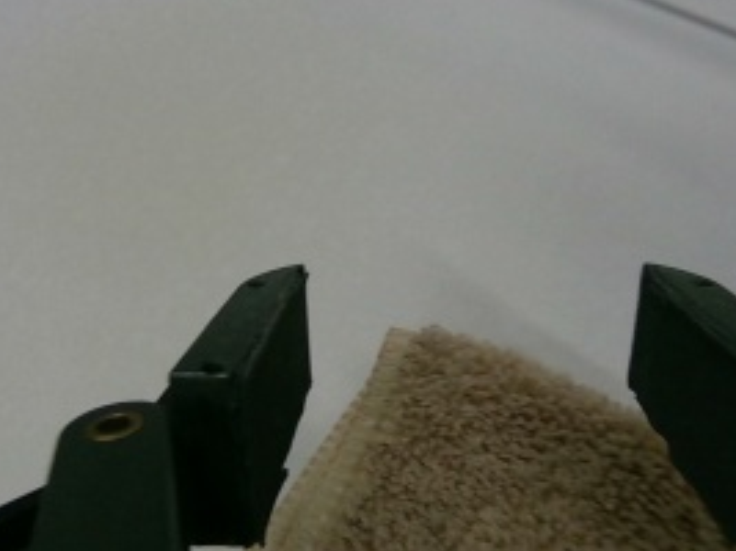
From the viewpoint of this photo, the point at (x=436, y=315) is 157mm away.
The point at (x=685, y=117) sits 172mm from the camera.
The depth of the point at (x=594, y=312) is 148mm.
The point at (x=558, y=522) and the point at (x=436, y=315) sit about 57mm from each other.
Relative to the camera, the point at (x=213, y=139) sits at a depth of 209mm.
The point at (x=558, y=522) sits 126mm from the camera.
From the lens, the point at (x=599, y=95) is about 183mm away.
